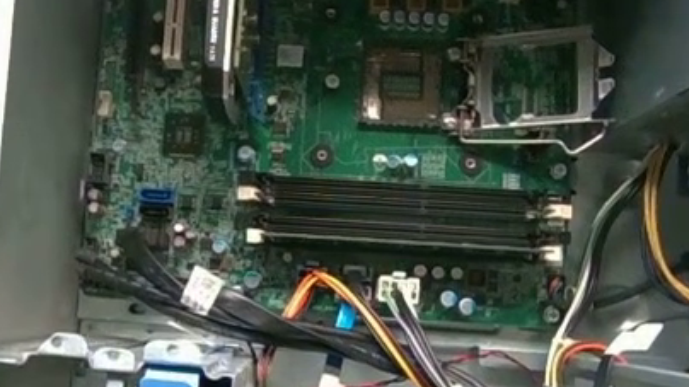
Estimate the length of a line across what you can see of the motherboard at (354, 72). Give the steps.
Physical size: about 24.6 cm
Edges: (103, 47), (599, 97)
Size in pixels = sqrt((599 - 103)^2 + (97 - 47)^2) = 499 px
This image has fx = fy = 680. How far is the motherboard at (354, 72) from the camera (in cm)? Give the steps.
Depth = focal length * physical size / size in pixels = 680 * 24.6 / 499 = 33.5 cm
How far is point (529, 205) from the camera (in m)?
0.329
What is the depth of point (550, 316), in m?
0.331
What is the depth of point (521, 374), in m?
0.338
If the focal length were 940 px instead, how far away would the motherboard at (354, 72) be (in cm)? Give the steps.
Depth = focal length * physical size / size in pixels = 940 * 24.6 / 499 = 46.3 cm
